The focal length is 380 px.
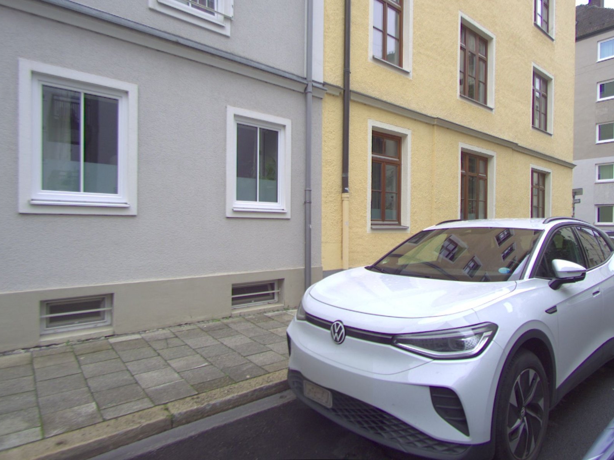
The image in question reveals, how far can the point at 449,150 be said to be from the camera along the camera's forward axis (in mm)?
9151

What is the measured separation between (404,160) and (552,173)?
27.6ft

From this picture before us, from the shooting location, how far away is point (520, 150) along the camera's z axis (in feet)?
38.1

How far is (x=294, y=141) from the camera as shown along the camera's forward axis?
6430mm

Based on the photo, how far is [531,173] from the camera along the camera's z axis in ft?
40.2

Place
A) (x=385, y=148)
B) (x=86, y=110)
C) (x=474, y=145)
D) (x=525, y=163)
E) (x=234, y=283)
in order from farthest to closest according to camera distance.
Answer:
1. (x=525, y=163)
2. (x=474, y=145)
3. (x=385, y=148)
4. (x=234, y=283)
5. (x=86, y=110)

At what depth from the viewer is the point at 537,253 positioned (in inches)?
113

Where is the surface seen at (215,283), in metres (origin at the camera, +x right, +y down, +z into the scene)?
(-1.31, 0.74, 5.54)

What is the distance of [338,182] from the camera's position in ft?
23.3

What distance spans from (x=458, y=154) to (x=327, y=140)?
426 centimetres

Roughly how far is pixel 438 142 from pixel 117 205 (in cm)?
702

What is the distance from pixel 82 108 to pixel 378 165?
5.82 m

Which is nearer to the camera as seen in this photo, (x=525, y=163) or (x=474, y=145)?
(x=474, y=145)

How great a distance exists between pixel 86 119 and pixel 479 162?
9401 mm

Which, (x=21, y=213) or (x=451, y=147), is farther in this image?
(x=451, y=147)

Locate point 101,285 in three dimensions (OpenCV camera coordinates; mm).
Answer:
(-2455, 645, 4704)

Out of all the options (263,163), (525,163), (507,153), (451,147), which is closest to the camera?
(263,163)

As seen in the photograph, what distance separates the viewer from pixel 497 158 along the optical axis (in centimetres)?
1065

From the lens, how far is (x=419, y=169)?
28.0ft

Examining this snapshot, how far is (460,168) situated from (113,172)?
785 cm

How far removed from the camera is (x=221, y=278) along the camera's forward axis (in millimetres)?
5612

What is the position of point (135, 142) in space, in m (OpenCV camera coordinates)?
(-2.15, -1.06, 4.89)

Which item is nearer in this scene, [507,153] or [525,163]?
[507,153]
